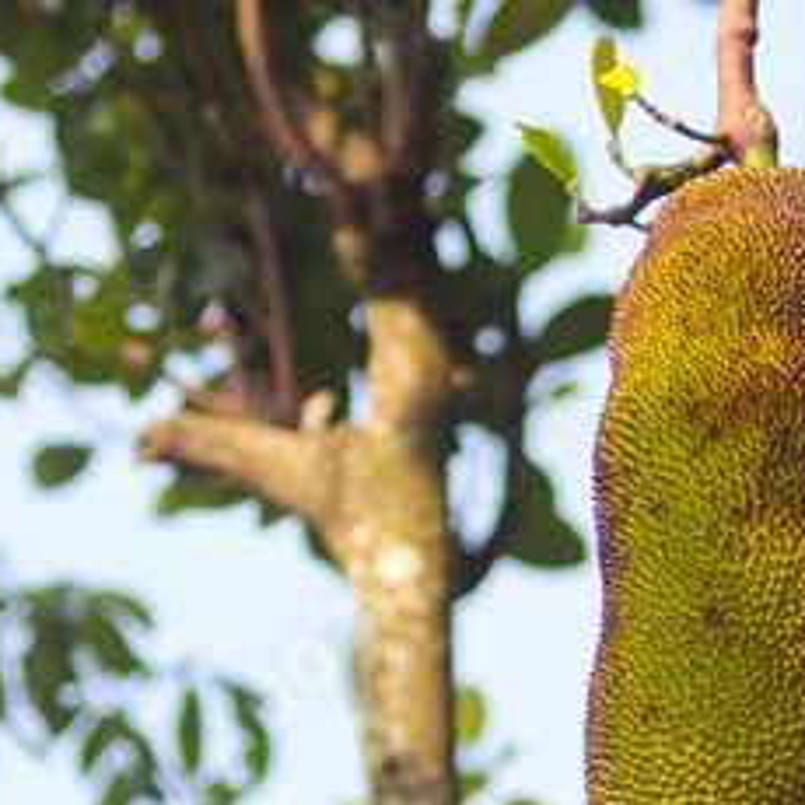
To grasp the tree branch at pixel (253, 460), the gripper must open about 0.2 ft.
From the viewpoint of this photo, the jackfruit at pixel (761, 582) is 4.2 ft away.
